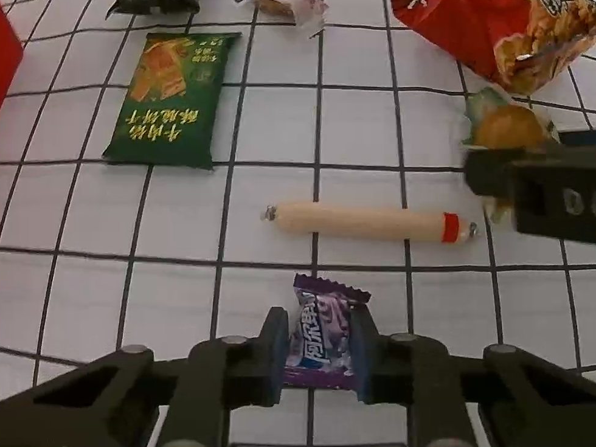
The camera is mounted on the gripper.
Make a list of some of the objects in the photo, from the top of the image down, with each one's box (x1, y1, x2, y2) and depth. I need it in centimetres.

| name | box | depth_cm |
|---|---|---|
| green snack packet | [103, 32, 241, 170] | 19.6 |
| sausage stick | [264, 202, 477, 243] | 18.3 |

